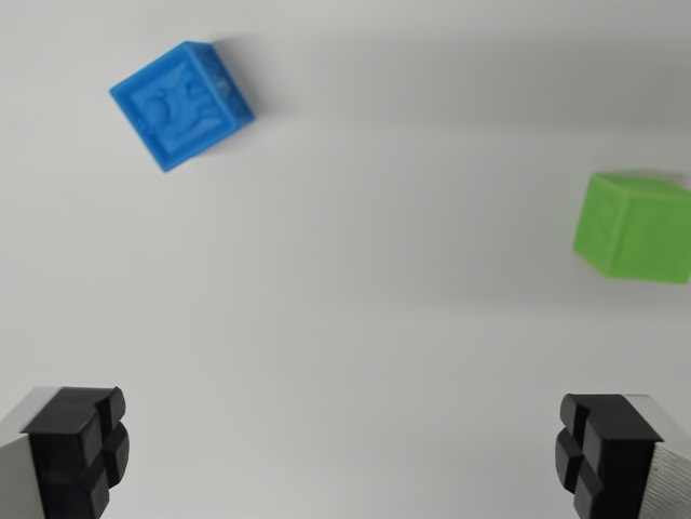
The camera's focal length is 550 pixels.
Q: What is the true 3D distance from the surface at <227, 399> to the surface at <420, 72>? Round it. Spell it out.
A: Twenty-eight centimetres
Q: What is the true 3D distance from the surface at <502, 460> to the surface at <239, 199>? Round it. Spell it out.
A: Thirty centimetres
Q: What is the true 3D distance from the surface at <512, 503> to the surface at <133, 25>? Round it. Spell it out.
A: Forty-six centimetres
Q: which of the surface at <420, 72> and the surface at <529, 496> does the camera see from farther away
A: The surface at <529, 496>
Q: Next: the surface at <502, 460> or the surface at <239, 199>, which is closer to the camera?
A: The surface at <239, 199>
